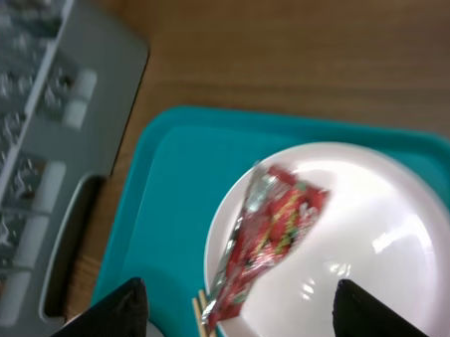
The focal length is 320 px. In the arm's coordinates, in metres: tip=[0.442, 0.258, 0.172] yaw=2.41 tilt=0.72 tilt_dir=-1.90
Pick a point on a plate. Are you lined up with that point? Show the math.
Plate: pixel (382, 242)
Spot straight below the gripper: (312, 268)
Gap right in the image: about 0.052 m
Gap up in the image: about 0.020 m
Image right, in the arm's axes = (cos(yaw), sin(yaw)) = (cos(2.41), sin(2.41)) = (-0.744, 0.668)
Image up, in the arm's axes = (-sin(yaw), cos(yaw)) = (-0.668, -0.744)
Move = gap right * image right + gap up * image up = 0.052 * (-0.744, 0.668) + 0.020 * (-0.668, -0.744) = (-0.052, 0.020) m
Goal = tip + move = (0.442, 0.258) + (-0.052, 0.020) = (0.390, 0.278) m
Distance to move = sqrt((-0.052)^2 + 0.020^2) = 0.056 m
Lined up (within 0.02 m)? 0.056 >= 0.02, so no
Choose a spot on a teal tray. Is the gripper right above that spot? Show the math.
Teal tray: pixel (203, 144)
Spot straight below the gripper: (312, 268)
Gap right in the image: about -0.102 m
Gap up in the image: about 0.115 m
Image right, in the arm's axes = (cos(yaw), sin(yaw)) = (cos(2.41), sin(2.41)) = (-0.744, 0.668)
Image up, in the arm's axes = (-sin(yaw), cos(yaw)) = (-0.668, -0.744)
Move = gap right * image right + gap up * image up = -0.102 * (-0.744, 0.668) + 0.115 * (-0.668, -0.744) = (-0.001, -0.154) m
Goal = tip + move = (0.442, 0.258) + (-0.001, -0.154) = (0.441, 0.104) m
Distance to move = sqrt((-0.001)^2 + (-0.154)^2) = 0.154 m
Lined up (within 0.02 m)? 0.154 >= 0.02, so no
